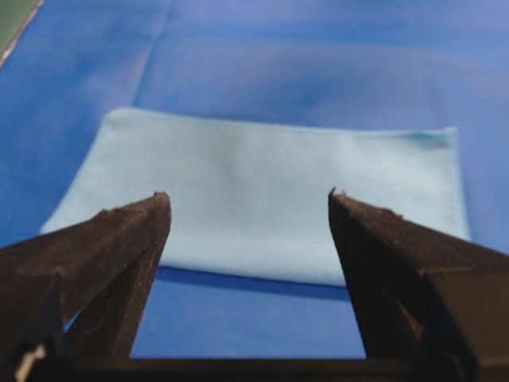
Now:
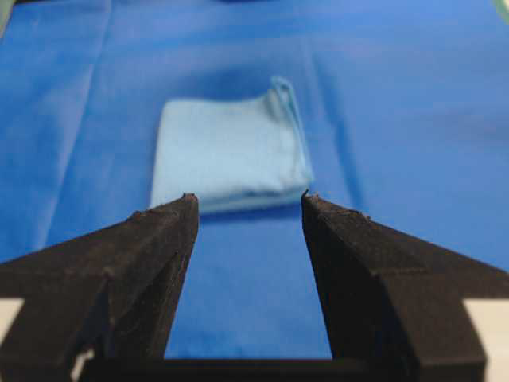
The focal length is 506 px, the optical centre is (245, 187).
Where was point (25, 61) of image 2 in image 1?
[72, 32]
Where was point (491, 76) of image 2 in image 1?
out of view
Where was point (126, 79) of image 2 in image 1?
[188, 75]
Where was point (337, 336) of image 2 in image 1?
on the gripper
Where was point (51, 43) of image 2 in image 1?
[106, 13]
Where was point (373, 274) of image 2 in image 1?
on the gripper
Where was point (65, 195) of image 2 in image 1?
hidden
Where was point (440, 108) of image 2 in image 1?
out of view
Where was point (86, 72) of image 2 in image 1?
[142, 56]
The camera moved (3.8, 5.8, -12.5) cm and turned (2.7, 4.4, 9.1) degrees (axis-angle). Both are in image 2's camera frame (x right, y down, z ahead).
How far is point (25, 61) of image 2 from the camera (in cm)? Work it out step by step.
Match in image 1: (72, 32)
Lens distortion: small
With the camera's turn undone = (72, 32) rotated by (-2.7, -4.4, -9.1) degrees = (9, 86)
Shift in y = 86 − 61 = 25 px
Pixels from centre = 86 − 187 = -101 px
Depth = (focal length × move down − pixels from centre × move ahead) ÷ shift = (506 × 5.8 − (-101) × (-12.5)) ÷ 25 = (2934.8 − 1262.5) ÷ 25 = 1672.3 ÷ 25 = 66.9 cm
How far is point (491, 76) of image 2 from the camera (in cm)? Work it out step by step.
Match in image 1: out of view, so can't triangulate
Depth by eye ≈ 54.7 cm
